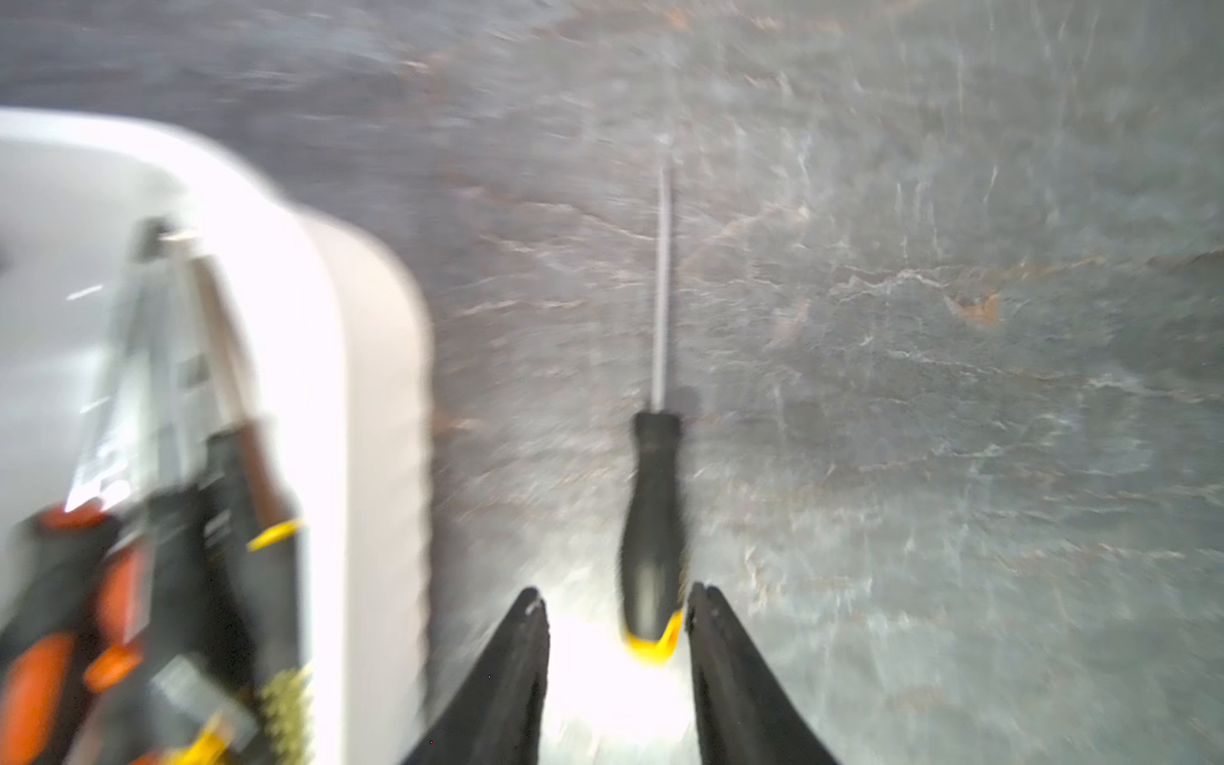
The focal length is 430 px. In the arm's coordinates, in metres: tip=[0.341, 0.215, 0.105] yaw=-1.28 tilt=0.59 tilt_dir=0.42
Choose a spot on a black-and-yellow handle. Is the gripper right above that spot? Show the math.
Black-and-yellow handle: pixel (652, 546)
Spot straight below the gripper: (630, 541)
Offset right in the picture ≈ 0.008 m
Offset up in the picture ≈ 0.000 m
Picture right, in the arm's axes = (cos(yaw), sin(yaw)) = (cos(-1.28), sin(-1.28)) = (0.287, -0.958)
Picture up, in the arm's axes = (-sin(yaw), cos(yaw)) = (0.958, 0.287)
Move = offset right × picture right + offset up × picture up = 0.008 × (0.287, -0.958) + 0.000 × (0.958, 0.287) = (0.002, -0.008) m
Target = tip + move = (0.341, 0.215) + (0.002, -0.008) = (0.343, 0.207) m
Distance to move = √(0.002² + (-0.008)²) = 0.008 m
Lined up (within 0.02 m)? 0.008 < 0.02, so yes
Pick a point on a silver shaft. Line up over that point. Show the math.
Silver shaft: pixel (665, 166)
Spot straight below the gripper: (630, 541)
Offset right in the picture ≈ 0.014 m
Offset up in the picture ≈ 0.151 m
Picture right, in the arm's axes = (cos(yaw), sin(yaw)) = (cos(-1.28), sin(-1.28)) = (0.287, -0.958)
Picture up, in the arm's axes = (-sin(yaw), cos(yaw)) = (0.958, 0.287)
Move = offset right × picture right + offset up × picture up = 0.014 × (0.287, -0.958) + 0.151 × (0.958, 0.287) = (0.149, 0.030) m
Target = tip + move = (0.341, 0.215) + (0.149, 0.030) = (0.490, 0.245) m
Distance to move = √(0.149² + 0.030²) = 0.152 m
Lined up before moving (within 0.02 m)? 0.152 ≥ 0.02, so no
